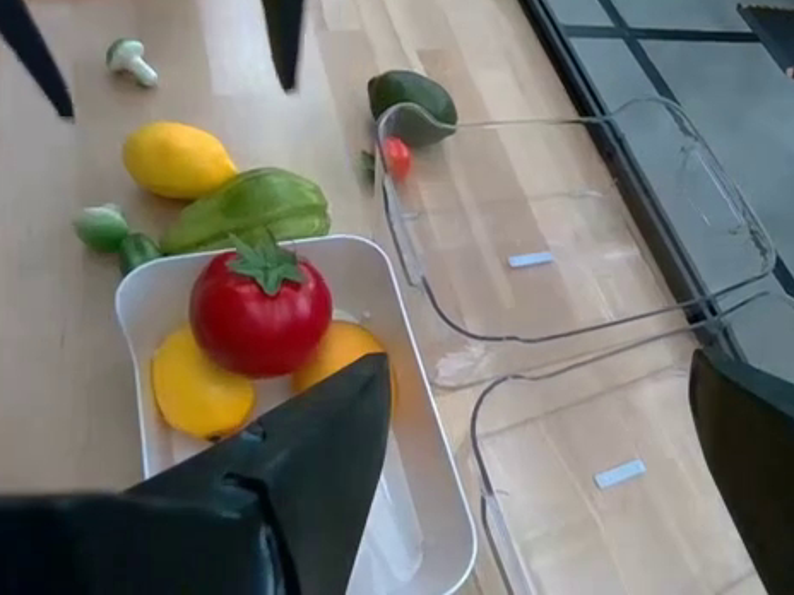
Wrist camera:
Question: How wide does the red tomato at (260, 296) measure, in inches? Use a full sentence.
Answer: Side to side, the width of the red tomato at (260, 296) is about 2.5 inches.

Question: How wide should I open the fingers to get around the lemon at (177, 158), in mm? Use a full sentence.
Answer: The physical width of the lemon at (177, 158) comes out to 47 millimetres.

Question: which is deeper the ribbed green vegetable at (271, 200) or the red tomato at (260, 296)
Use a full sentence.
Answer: Of the ribbed green vegetable at (271, 200) and the red tomato at (260, 296), the one farther from the camera is the ribbed green vegetable.

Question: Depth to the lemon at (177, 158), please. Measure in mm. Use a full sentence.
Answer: The estimated depth of the lemon at (177, 158) from the camera is 357 millimetres.

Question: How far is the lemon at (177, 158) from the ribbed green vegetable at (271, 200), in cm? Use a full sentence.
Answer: The distance separating the lemon at (177, 158) and the ribbed green vegetable at (271, 200) is roughly 7.4 centimetres.

